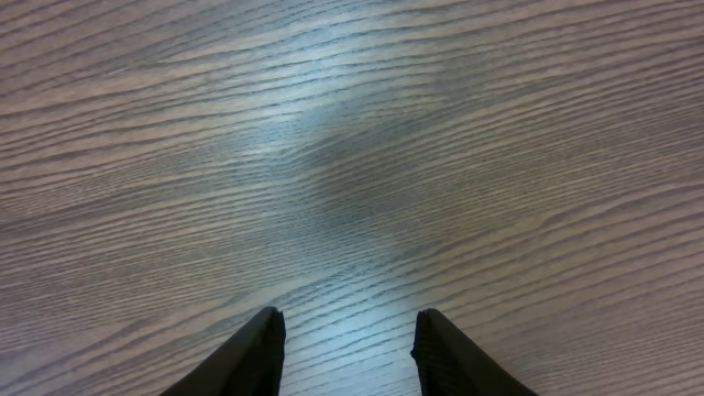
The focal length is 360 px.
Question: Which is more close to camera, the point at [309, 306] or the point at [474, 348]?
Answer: the point at [474, 348]

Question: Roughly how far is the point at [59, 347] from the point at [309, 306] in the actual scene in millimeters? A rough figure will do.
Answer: 186 millimeters

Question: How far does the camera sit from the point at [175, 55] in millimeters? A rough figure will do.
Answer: 222 millimeters

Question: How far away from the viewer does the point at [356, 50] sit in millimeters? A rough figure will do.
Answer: 225 millimeters

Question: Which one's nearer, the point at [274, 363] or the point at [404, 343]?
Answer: the point at [274, 363]

